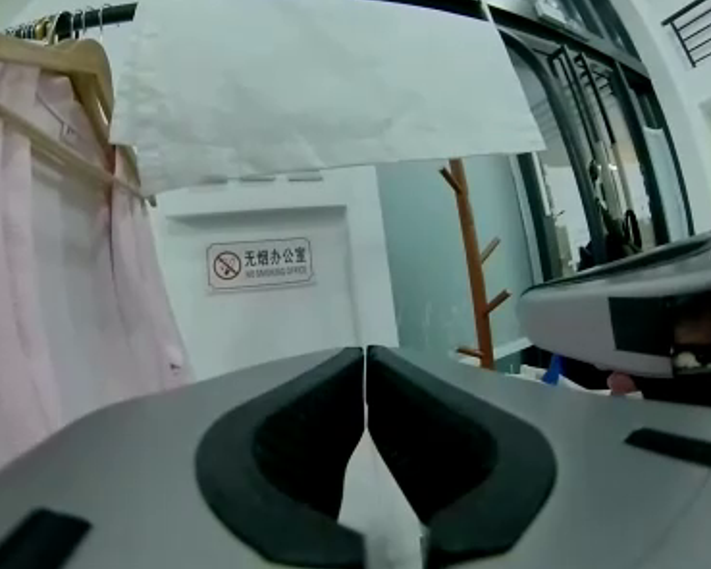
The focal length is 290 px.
From the viewpoint of this shot, is the white cloth near (318, 93) under 20 cm away? True or false? Answer: false
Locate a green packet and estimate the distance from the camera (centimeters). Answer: I can't see the green packet here.
What's the camera's distance to the surface at (288, 197) in centimeters? Answer: roughly 67.5 cm
Distance from the surface at (336, 135) to the surface at (249, 182) in centimeters? Answer: roughly 43.3 cm
